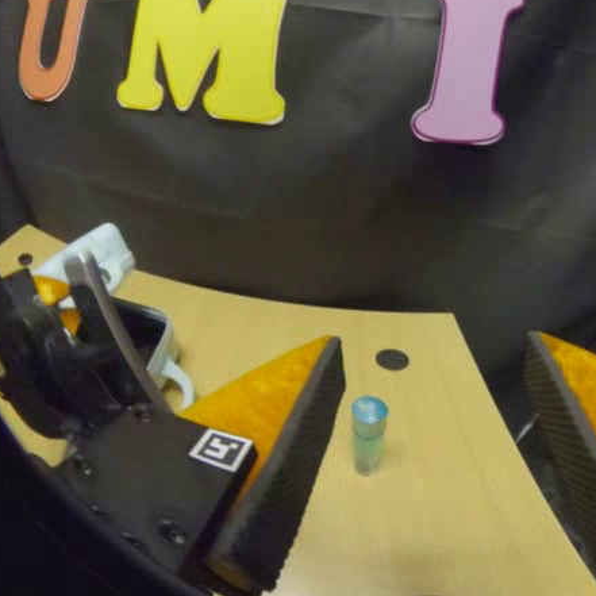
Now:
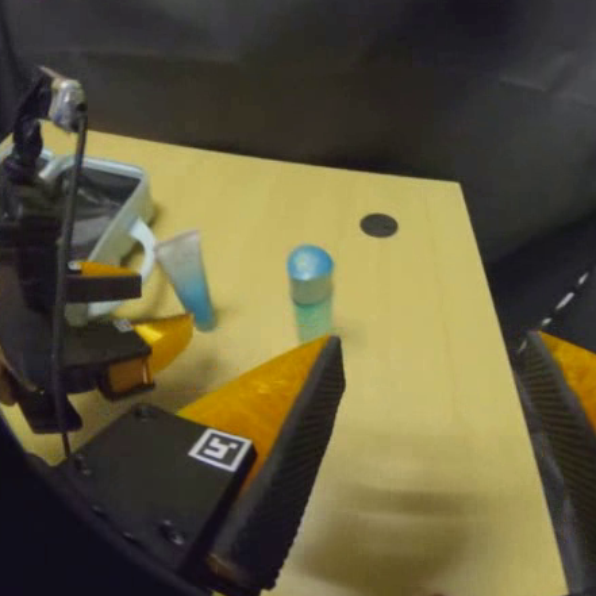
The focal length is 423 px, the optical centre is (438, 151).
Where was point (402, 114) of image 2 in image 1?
[399, 260]
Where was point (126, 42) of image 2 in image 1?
[133, 186]
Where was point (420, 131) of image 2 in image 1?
[416, 273]
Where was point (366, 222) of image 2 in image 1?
[381, 357]
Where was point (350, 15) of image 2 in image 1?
[351, 178]
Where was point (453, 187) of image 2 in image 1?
[448, 317]
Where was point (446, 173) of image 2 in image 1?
[440, 306]
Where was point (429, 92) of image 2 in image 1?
[423, 241]
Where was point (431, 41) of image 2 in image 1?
[424, 197]
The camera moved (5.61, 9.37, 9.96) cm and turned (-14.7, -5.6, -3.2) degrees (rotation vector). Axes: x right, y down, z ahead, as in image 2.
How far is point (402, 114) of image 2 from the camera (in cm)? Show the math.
In image 1: (399, 260)
Lens distortion: too large to triangulate
Estimated depth: about 68.2 cm
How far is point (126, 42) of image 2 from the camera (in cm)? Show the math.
In image 1: (133, 186)
Lens distortion: too large to triangulate
Estimated depth: about 57.6 cm
